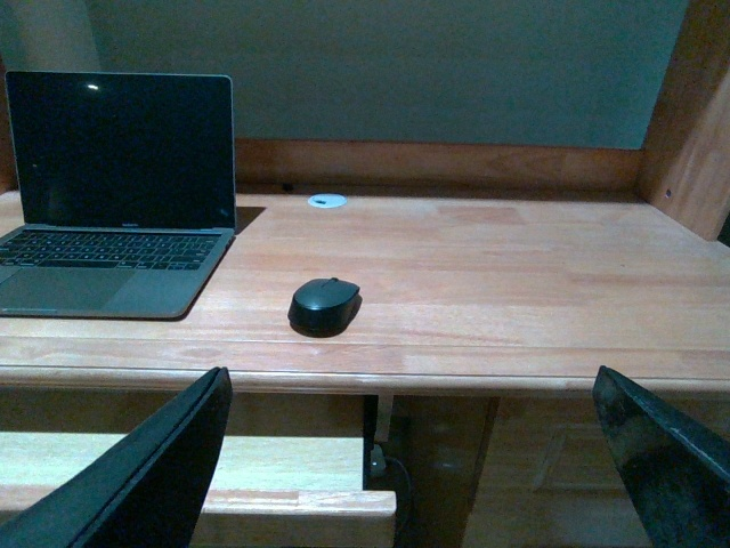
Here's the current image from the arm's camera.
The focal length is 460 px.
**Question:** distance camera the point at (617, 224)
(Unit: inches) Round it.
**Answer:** 26 in

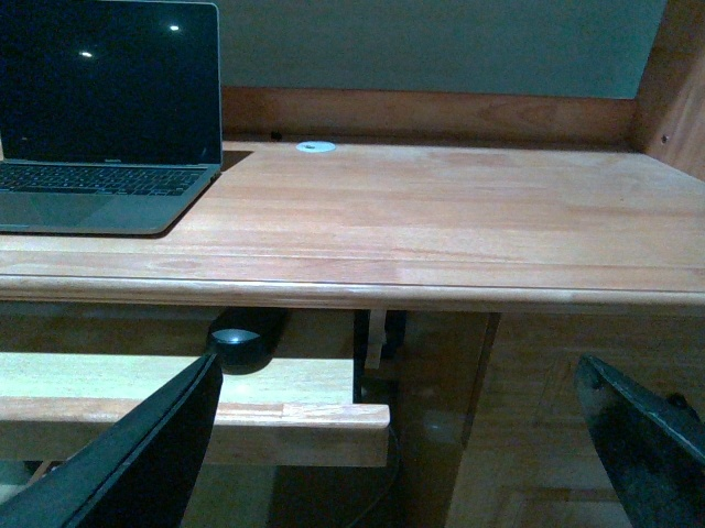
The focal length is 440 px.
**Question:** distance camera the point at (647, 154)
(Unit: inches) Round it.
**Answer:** 28 in

